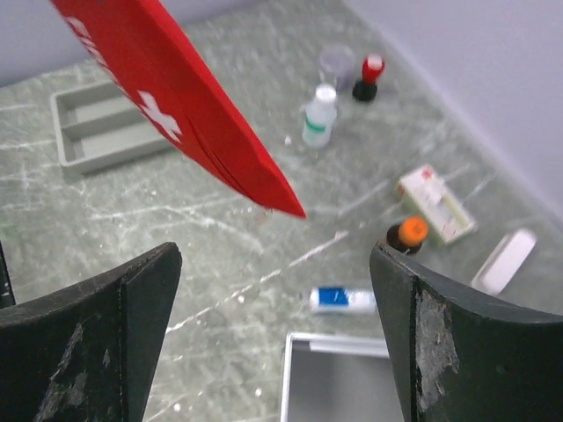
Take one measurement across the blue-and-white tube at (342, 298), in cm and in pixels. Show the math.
Actual size ≈ 3.1 cm
Edge pixels: (342, 287), (342, 312)
Apparent size = 312 - 287 = 25 px
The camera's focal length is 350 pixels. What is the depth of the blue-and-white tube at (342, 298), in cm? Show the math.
Distance = focal length * actual size / apparent size = 350 * 3.1 / 25 = 43.4 cm
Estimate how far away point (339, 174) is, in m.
0.54
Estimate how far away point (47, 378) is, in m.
0.07
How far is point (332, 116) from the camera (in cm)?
50.2
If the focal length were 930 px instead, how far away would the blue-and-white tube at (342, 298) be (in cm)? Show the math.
Distance = focal length * actual size / apparent size = 930 * 3.1 / 25 = 115.3 cm
